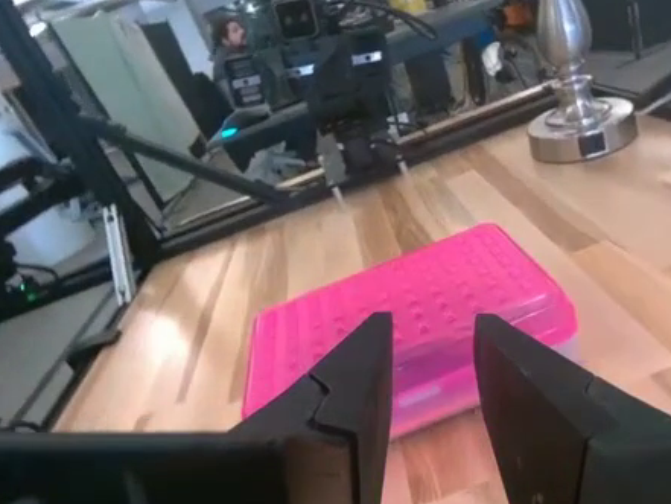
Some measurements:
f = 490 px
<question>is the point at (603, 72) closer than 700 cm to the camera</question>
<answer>Yes</answer>
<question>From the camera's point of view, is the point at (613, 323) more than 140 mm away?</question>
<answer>Yes</answer>
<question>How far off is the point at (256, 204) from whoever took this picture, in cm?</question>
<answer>81.0 cm</answer>
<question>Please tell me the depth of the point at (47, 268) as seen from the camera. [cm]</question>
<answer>86.3 cm</answer>
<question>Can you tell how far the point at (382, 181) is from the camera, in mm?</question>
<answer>746 mm</answer>
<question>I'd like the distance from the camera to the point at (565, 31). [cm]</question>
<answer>52.1 cm</answer>
